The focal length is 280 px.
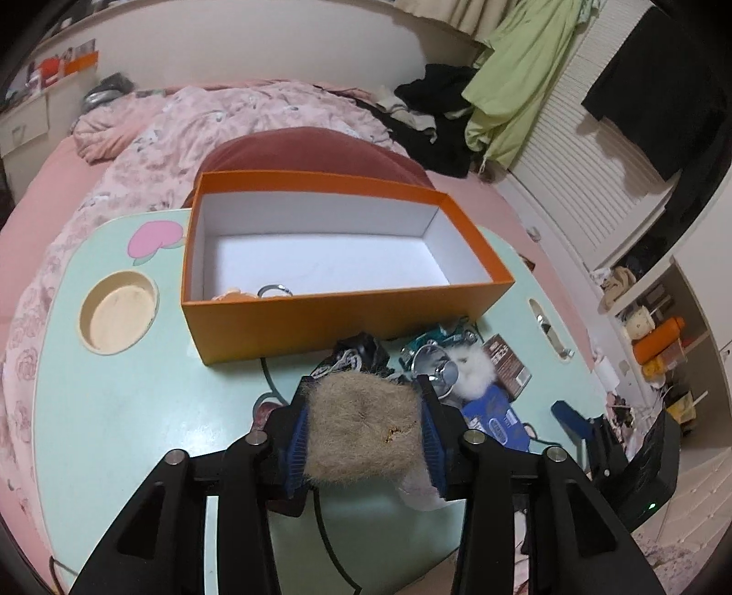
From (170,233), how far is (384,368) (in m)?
0.227

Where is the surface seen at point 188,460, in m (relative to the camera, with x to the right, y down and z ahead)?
(-0.051, 0.043, 0.061)

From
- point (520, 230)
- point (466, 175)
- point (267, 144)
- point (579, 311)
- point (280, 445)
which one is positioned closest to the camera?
point (280, 445)

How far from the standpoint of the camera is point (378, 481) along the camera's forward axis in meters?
0.154

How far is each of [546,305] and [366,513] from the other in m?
0.354

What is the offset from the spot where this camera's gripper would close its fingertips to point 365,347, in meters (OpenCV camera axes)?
(0.000, -0.014, 0.027)

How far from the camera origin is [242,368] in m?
0.170

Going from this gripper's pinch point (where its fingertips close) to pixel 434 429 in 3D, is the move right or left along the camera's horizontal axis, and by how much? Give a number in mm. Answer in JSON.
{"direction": "right", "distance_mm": 22}

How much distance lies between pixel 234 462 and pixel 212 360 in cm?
11.8

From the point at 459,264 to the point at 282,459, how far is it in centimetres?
25.1

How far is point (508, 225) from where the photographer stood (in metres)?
0.873

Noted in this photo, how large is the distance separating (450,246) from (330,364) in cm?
18.7

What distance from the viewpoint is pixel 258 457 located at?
66 mm

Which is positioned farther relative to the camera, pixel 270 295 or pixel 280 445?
pixel 270 295

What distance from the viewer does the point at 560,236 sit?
2.720ft

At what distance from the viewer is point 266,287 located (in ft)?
0.699

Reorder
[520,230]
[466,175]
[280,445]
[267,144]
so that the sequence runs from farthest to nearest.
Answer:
[466,175] > [520,230] > [267,144] > [280,445]

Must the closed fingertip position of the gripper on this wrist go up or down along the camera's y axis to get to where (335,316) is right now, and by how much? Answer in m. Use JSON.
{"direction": "up", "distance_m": 0.031}

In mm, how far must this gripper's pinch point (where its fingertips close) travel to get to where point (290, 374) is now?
70

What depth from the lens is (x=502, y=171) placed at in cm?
101.0

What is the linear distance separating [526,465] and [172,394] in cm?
18.6

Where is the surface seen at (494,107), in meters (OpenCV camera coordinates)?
(0.477, -0.757, 0.765)

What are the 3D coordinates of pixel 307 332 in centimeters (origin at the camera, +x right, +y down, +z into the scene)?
(-3.5, 1.3, 16.6)

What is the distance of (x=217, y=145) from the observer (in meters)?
0.453

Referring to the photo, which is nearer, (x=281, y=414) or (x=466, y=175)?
(x=281, y=414)

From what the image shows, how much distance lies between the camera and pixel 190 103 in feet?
1.505

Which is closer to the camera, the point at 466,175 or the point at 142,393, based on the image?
the point at 142,393
